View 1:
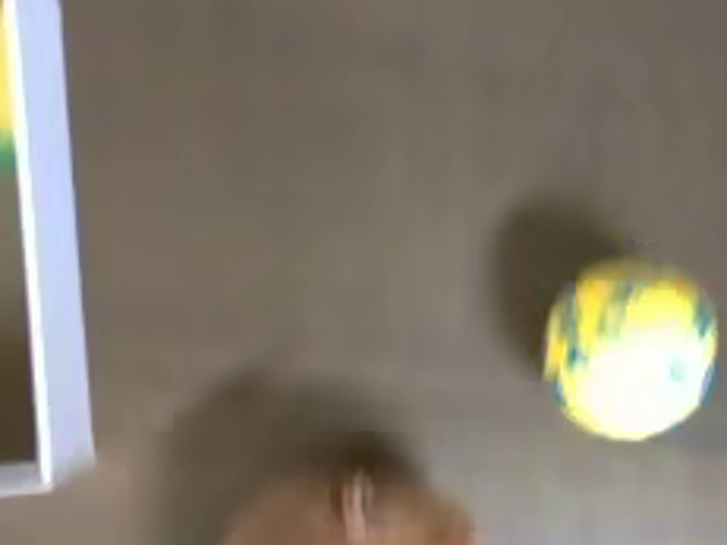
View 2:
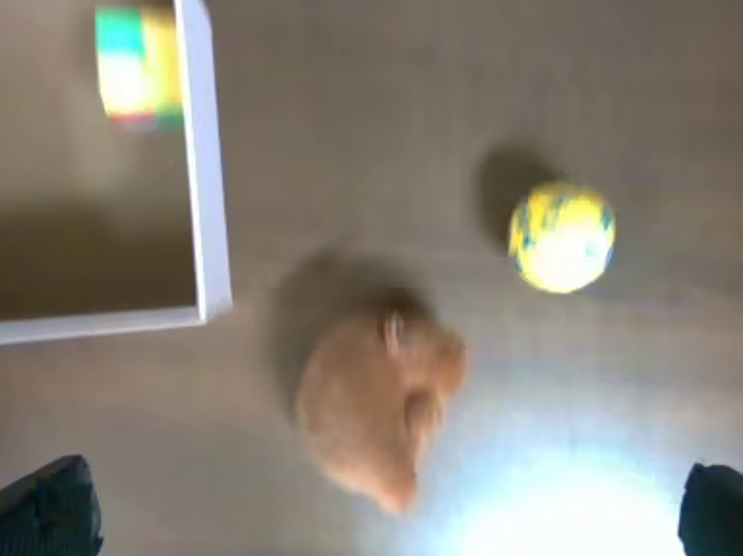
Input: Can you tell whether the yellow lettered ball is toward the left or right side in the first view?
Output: Right
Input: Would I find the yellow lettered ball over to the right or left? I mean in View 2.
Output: Right
